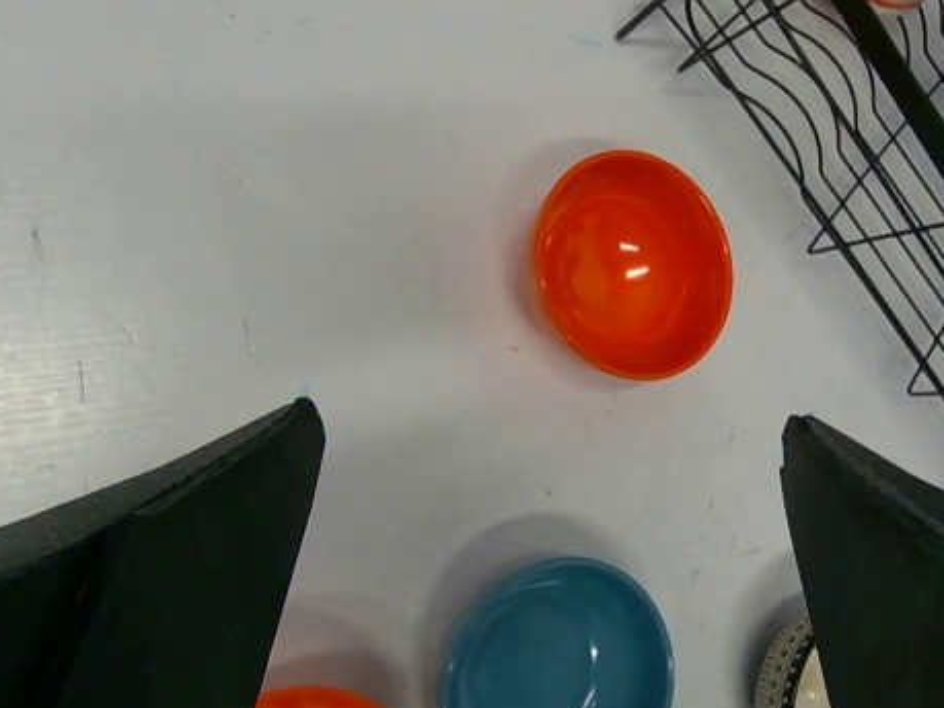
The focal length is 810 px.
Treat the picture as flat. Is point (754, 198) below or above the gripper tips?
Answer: In the picture, point (754, 198) is above the gripper tips.
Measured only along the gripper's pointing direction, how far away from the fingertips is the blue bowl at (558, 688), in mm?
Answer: Close to 34 mm.
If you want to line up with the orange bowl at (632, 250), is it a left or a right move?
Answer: Right, as far as I can tell.
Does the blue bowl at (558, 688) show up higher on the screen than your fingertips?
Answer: No.
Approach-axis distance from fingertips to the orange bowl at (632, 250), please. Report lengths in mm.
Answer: About 219 mm.
